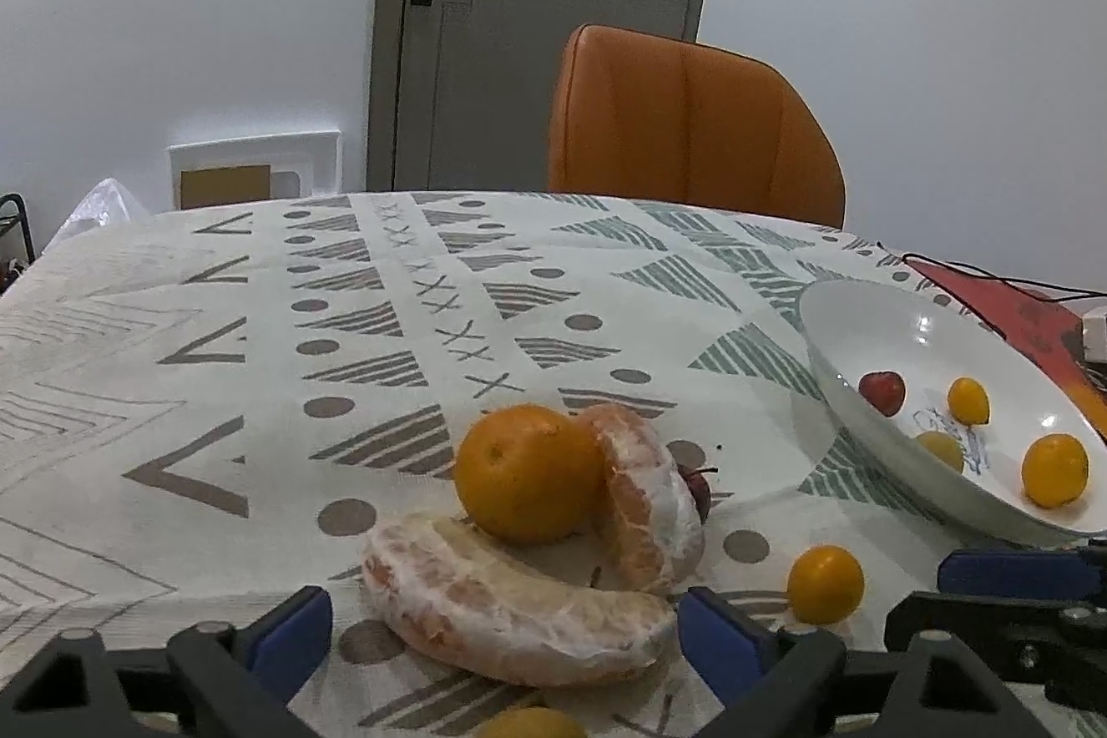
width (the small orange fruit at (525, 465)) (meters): 0.04
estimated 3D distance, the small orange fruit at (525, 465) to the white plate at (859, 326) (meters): 0.24
